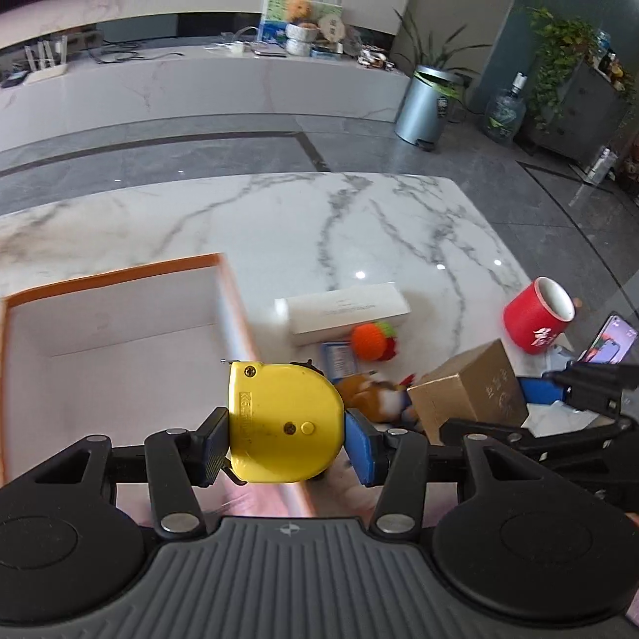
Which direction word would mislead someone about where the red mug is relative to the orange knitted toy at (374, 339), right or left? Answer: left
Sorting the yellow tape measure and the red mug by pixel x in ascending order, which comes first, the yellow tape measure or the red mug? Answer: the yellow tape measure
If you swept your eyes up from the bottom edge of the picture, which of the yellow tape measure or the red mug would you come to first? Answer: the yellow tape measure
